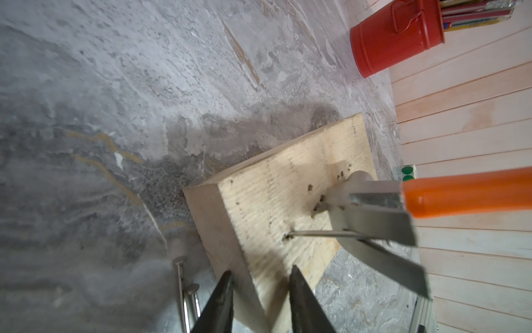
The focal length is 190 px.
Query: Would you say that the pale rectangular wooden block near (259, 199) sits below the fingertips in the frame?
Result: no
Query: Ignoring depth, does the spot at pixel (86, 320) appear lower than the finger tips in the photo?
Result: yes
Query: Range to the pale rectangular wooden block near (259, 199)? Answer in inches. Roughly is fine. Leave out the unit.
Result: 3
